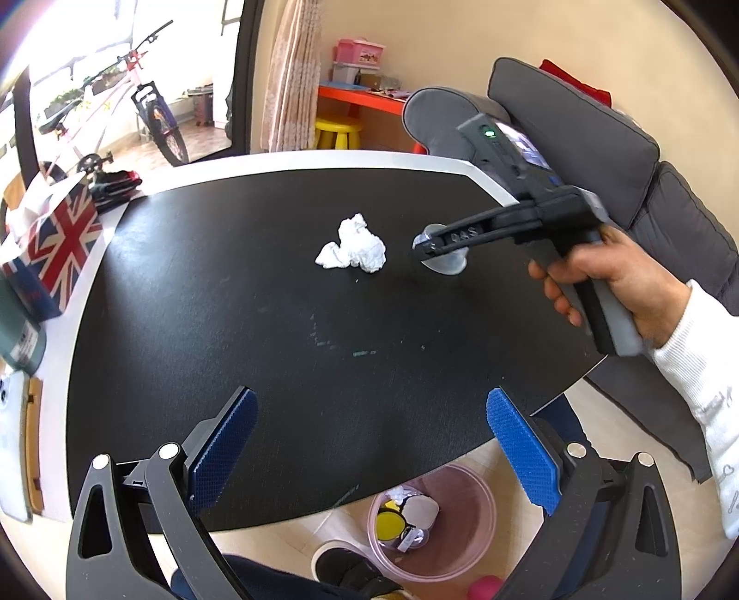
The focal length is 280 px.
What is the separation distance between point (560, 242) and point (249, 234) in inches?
11.66

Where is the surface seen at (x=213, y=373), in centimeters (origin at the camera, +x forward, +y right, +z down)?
(18.3, -11.8, 4.4)

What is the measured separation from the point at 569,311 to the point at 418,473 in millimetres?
163

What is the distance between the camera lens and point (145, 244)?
24.8 cm

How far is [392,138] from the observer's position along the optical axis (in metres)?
1.39

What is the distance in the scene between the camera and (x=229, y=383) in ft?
0.60

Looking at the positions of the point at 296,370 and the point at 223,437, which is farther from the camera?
the point at 296,370

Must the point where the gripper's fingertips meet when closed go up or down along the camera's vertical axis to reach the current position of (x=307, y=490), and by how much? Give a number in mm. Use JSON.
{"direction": "down", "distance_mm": 75}

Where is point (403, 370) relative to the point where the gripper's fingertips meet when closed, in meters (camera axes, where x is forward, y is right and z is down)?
(0.087, 0.024, 0.010)

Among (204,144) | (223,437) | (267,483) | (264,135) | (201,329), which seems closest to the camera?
(223,437)

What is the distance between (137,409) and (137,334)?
0.232 ft

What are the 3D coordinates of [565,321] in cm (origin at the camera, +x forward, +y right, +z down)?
(29.9, 24.2, 1.0)

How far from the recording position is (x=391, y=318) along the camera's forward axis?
0.25 m

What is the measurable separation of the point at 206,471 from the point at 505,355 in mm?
252

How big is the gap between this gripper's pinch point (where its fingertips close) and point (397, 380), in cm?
8.4

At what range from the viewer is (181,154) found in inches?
46.01

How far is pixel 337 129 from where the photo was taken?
3.848ft

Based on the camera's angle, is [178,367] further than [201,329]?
No

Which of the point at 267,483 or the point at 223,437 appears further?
the point at 267,483

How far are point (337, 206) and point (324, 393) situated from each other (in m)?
0.25

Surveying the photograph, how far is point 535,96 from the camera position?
0.71m

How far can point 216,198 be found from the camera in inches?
12.71

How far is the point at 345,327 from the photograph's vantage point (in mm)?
233

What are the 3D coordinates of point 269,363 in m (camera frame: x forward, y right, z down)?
(0.199, -0.076, 0.037)

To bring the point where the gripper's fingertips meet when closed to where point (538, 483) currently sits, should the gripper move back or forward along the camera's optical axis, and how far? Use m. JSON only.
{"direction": "back", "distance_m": 0.066}

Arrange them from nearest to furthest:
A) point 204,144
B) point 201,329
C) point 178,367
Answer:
1. point 178,367
2. point 201,329
3. point 204,144

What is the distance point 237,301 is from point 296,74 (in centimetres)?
124.6
